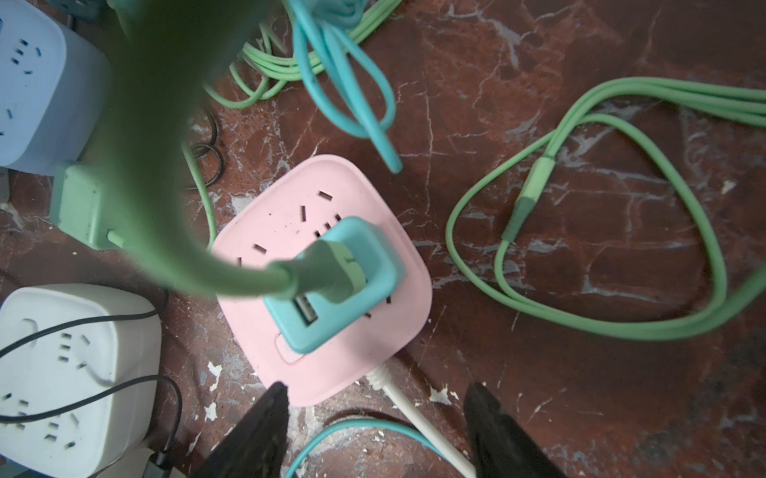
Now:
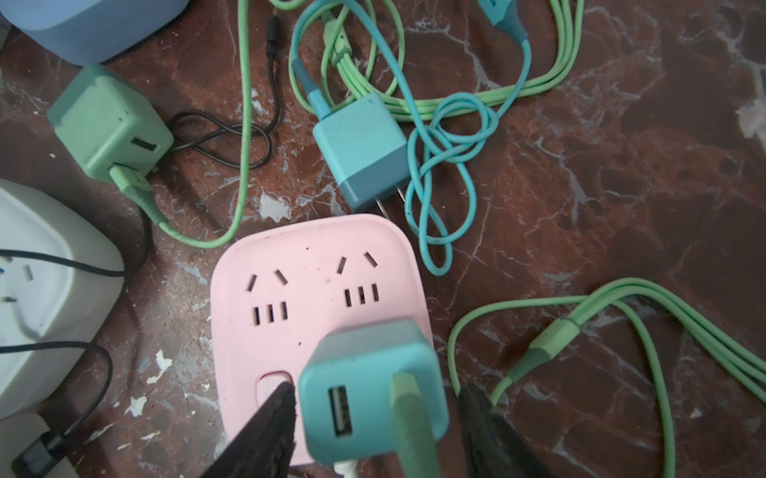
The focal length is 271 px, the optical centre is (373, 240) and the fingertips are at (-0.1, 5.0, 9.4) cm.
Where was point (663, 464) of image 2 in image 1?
[707, 253]
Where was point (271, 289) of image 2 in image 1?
[257, 262]
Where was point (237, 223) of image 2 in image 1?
[212, 226]
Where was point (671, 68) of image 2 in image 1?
out of view
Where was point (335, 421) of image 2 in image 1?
[304, 317]
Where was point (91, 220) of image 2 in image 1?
[120, 287]
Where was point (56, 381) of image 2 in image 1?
[146, 416]
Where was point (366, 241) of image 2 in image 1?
[314, 182]
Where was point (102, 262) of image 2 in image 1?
[133, 309]
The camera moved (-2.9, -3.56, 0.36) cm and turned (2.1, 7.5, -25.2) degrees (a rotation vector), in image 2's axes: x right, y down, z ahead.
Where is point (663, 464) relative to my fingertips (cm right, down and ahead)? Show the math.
Same point in image 1: (707, 253)
Lens distortion: small, but non-square pixels can throw off triangulation
Depth by eye ≈ 14.0 cm
Right of the camera ≈ 15.1 cm
Down from the camera ≈ 10.9 cm
Offset = (right, down, depth) − fingertips = (15.1, 10.9, 14.0) − (-0.1, 5.0, 9.4) = (15.2, 5.9, 4.6) cm
If I closed now, would that point be between the fingertips? no
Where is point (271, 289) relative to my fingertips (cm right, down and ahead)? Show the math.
Same point in image 1: (257, 262)
Lens distortion: small
Without the rotation = (257, 262) rotated by (-2.1, -7.5, 25.2) degrees = (213, 210)
Disparity in y = 210 − 289 = -79 px
Pixels from centre = 210 − 240 = -30 px
Depth = (focal length × move down − pixels from centre × move ahead) / disparity = (271 × (-3.56) − (-30) × 0.36) / (-79) = (-964.76 − (-10.8)) / (-79) = -953.96 / (-79) = 12.1 cm
Right of the camera = (x − centre x) × depth / focal length = (271 − 373) × 12.1 / 271 = -4.6 cm
Down from the camera = (y − centre y) × depth / focal length = (289 − 240) × 12.1 / 271 = 2.2 cm
Offset = (right, down, depth) − fingertips = (-4.6, 2.2, 12.1) − (-0.1, 5.0, 9.4) = (-4.5, -2.8, 2.7) cm
If I closed now, would that point be between the fingertips? no
